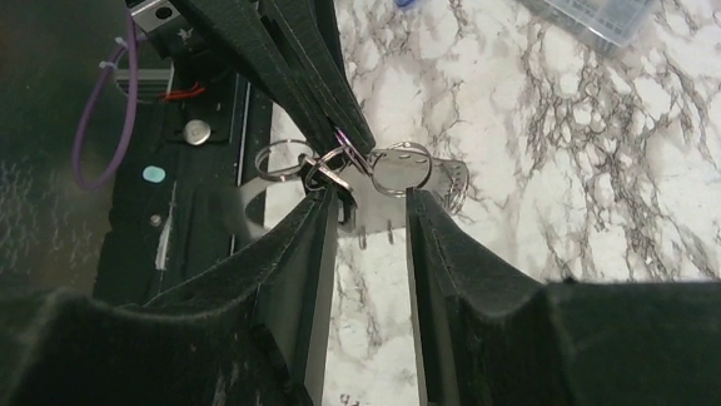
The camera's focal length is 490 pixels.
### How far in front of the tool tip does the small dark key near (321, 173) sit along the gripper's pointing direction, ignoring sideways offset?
0.8 cm

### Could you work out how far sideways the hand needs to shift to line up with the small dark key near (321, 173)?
left by 1.5 cm

